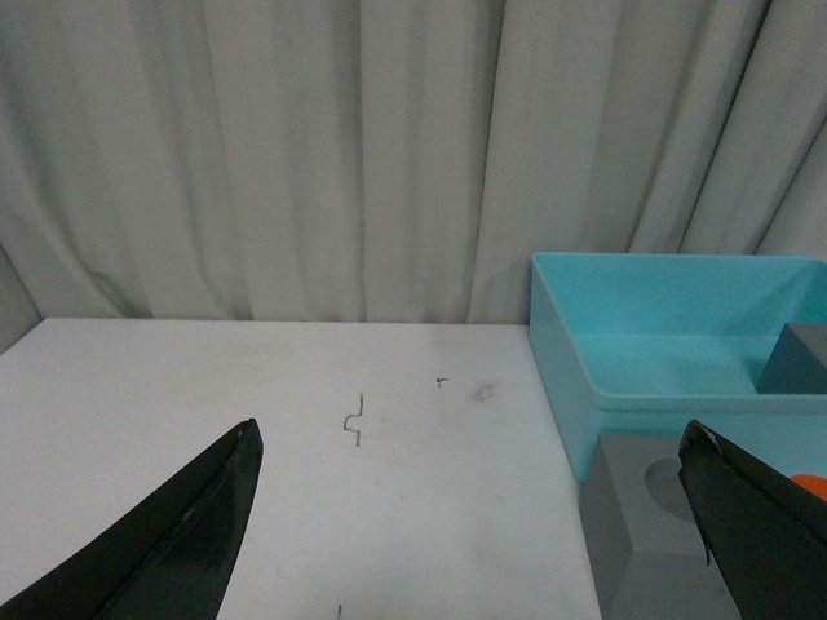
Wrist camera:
how far till the fingertips are even with the gray cube at pixel <648, 554> Approx. 95 mm.
In the wrist camera image, what side-to-side and up-down translation aligns the tool tip with the gray cube at pixel <648, 554>? Right by 117 mm, then down by 177 mm.
